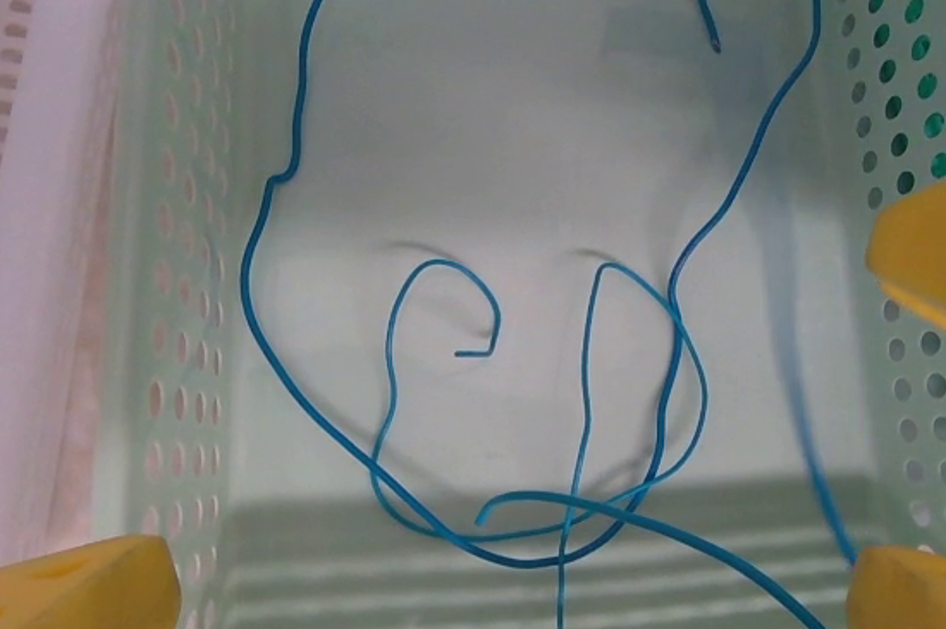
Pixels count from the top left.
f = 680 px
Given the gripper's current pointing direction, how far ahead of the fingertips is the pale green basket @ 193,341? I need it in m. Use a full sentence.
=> The along-axis distance from the fingertips to the pale green basket @ 193,341 works out to 0.097 m.
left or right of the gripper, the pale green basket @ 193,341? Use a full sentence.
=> Horizontally, the pale green basket @ 193,341 is offset from the gripper to the left.
